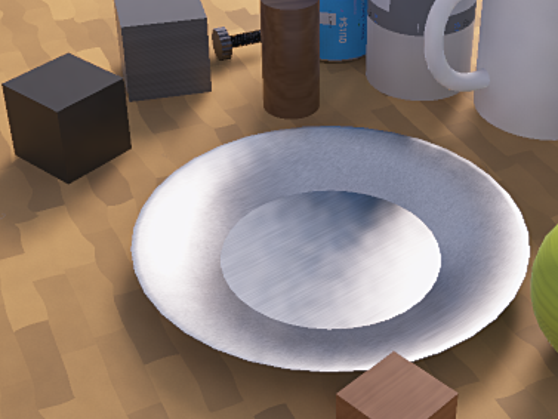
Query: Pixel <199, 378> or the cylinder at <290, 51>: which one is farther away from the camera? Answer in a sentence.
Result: Out of pixel <199, 378> and the cylinder at <290, 51>, the one further from the camera is the cylinder at <290, 51>.
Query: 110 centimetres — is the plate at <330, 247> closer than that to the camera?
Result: yes
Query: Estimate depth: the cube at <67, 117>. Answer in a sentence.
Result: The range from the camera to the cube at <67, 117> is 52.6 centimetres.
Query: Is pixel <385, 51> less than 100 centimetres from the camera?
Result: yes
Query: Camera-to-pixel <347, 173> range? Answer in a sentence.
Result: The depth at pixel <347, 173> is 53.2 centimetres.
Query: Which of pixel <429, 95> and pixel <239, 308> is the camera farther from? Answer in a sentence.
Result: Given pixel <429, 95> and pixel <239, 308>, the farther one from the lens is pixel <429, 95>.
